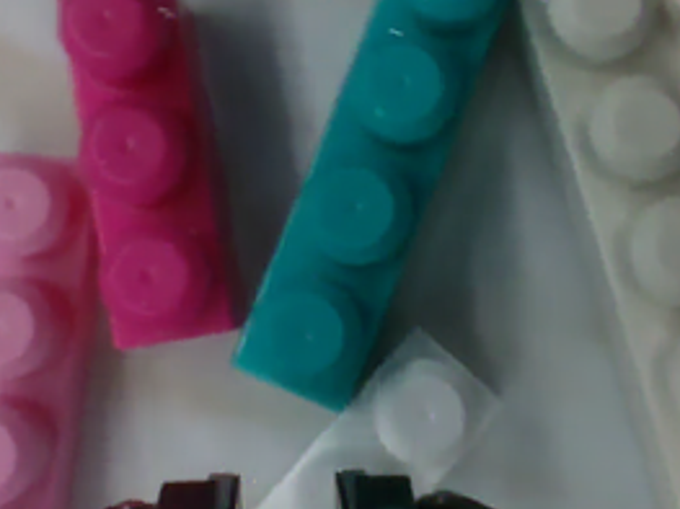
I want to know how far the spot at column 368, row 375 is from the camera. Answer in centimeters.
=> Roughly 33.2 centimeters.
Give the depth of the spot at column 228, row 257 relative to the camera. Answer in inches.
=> Depth: 12.4 inches.
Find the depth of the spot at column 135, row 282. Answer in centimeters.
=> The spot at column 135, row 282 sits about 27.7 centimeters away.
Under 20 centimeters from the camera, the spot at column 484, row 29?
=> no
